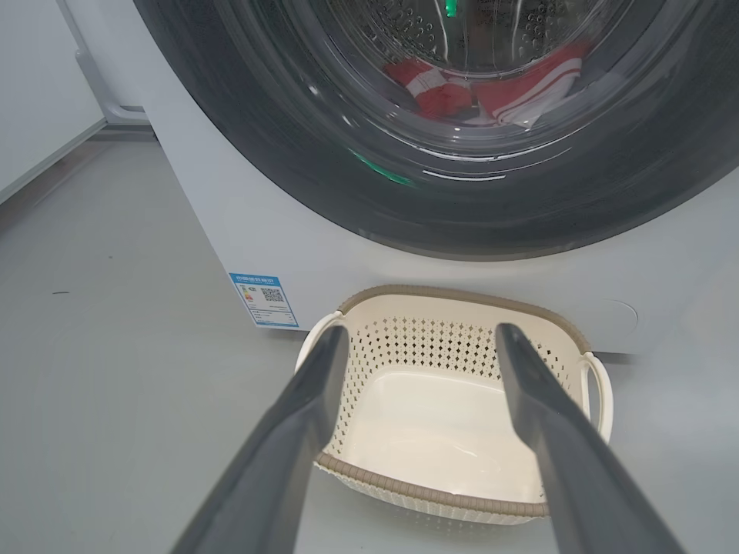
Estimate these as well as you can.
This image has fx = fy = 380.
Given the washing machine at <247, 231> and the spot at pixel <589, 238>, return the one farther from the camera.
The washing machine at <247, 231>
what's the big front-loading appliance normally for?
washing clothes
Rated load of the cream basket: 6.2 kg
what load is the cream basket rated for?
6.2 kg
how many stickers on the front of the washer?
one
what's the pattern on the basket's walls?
rows of small holes
How far does the washing machine at <247, 231> sit from the grey floor at <76, 400>?
Approximately 27.5 centimetres
